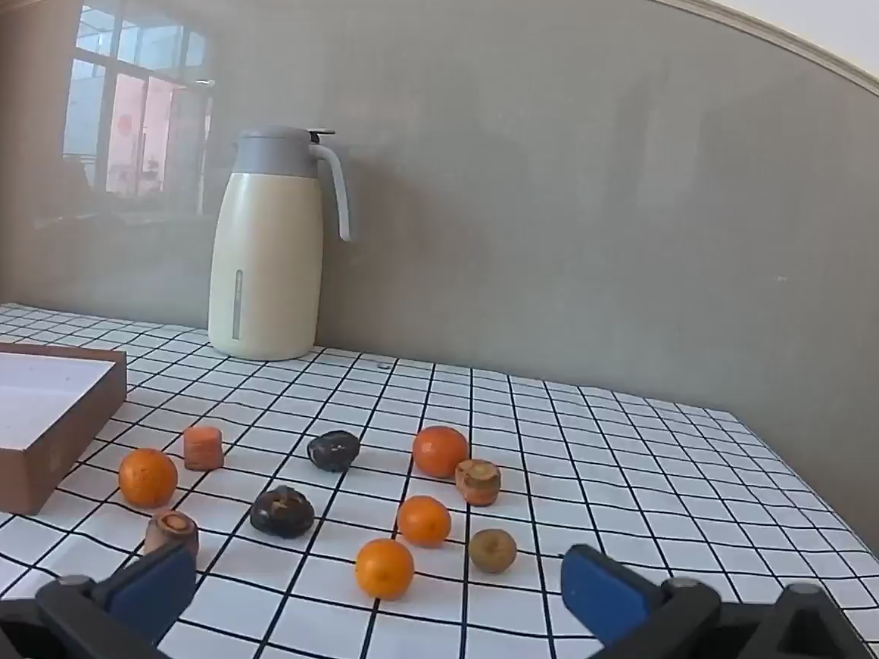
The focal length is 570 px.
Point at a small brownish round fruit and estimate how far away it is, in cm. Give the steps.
Location: (492, 549)
Endpoints: (469, 551), (517, 551)
Apparent span = 517 - 469 = 48 px
Actual span: about 2.9 cm
Depth = focal length * actual span / apparent span = 570 * 2.9 / 48 = 34.4 cm
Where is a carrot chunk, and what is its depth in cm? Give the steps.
Location: (202, 446)
Endpoints: (203, 425), (203, 471)
Apparent span = 471 - 425 = 46 px
Actual span: about 3.4 cm
Depth = focal length * actual span / apparent span = 570 * 3.4 / 46 = 42.1 cm
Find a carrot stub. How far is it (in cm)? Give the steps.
Location: (478, 482)
Endpoints: (477, 459), (477, 506)
Apparent span = 506 - 459 = 47 px
Actual span: about 3.4 cm
Depth = focal length * actual span / apparent span = 570 * 3.4 / 47 = 41.2 cm
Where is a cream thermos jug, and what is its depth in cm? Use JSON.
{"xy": [265, 245], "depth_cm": 59.4}
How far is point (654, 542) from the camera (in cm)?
36.7
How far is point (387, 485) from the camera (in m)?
0.412
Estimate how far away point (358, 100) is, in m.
0.633
